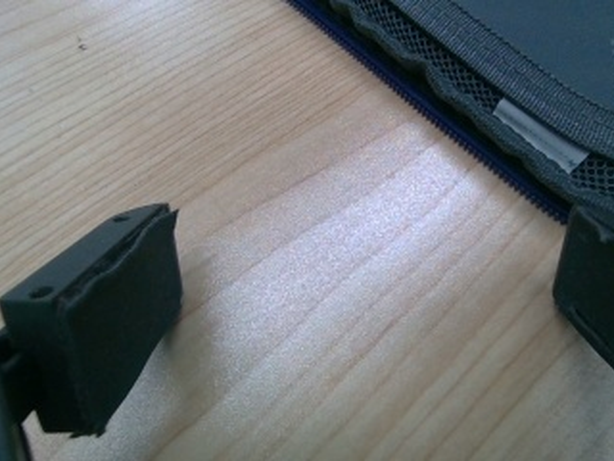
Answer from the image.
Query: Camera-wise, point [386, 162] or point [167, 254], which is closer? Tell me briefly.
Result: Point [167, 254], it seems.
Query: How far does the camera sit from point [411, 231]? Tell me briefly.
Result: Its depth is about 10.3 cm.
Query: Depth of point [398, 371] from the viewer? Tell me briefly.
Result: Looks like 9.0 cm.
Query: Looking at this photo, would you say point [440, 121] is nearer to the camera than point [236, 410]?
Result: no
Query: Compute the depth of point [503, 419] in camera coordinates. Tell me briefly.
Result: That's 8.4 cm.
